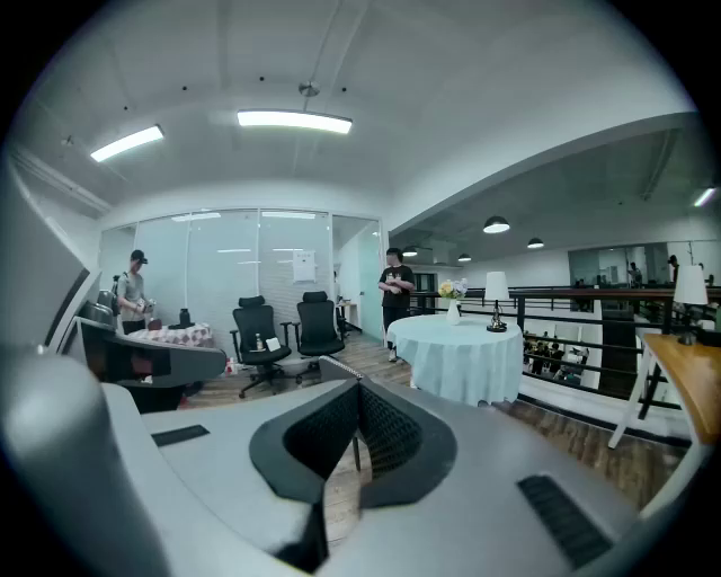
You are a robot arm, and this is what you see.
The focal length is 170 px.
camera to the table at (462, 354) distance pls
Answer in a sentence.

The distance between the lens and the table at (462, 354) is 0.78 metres.

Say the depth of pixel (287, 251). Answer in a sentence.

In camera coordinates, pixel (287, 251) has a depth of 2.35 metres.

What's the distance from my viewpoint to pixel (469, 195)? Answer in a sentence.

In camera coordinates, pixel (469, 195) has a depth of 1.70 metres.

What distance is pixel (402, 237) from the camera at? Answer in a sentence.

The photo places pixel (402, 237) at a depth of 5.43 metres.

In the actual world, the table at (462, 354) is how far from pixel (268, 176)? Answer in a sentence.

Pixel (268, 176) lies at a distance from the table at (462, 354) of about 3.28 metres.

